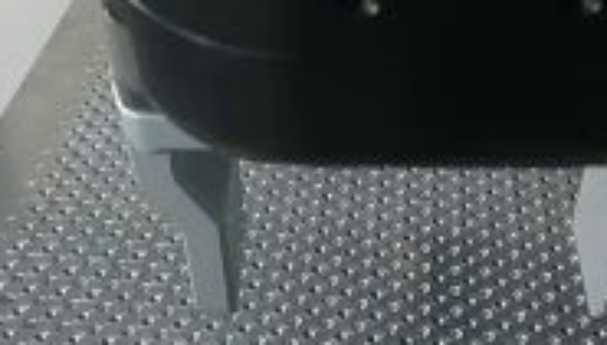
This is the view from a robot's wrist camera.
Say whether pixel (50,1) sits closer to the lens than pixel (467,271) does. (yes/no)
No.

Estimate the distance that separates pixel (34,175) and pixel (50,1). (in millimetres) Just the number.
891

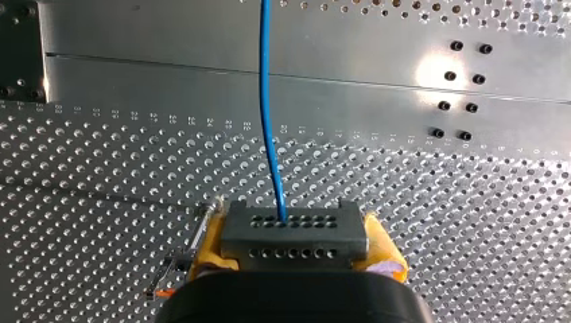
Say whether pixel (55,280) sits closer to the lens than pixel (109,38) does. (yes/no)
No.

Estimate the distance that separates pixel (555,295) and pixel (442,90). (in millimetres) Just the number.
305

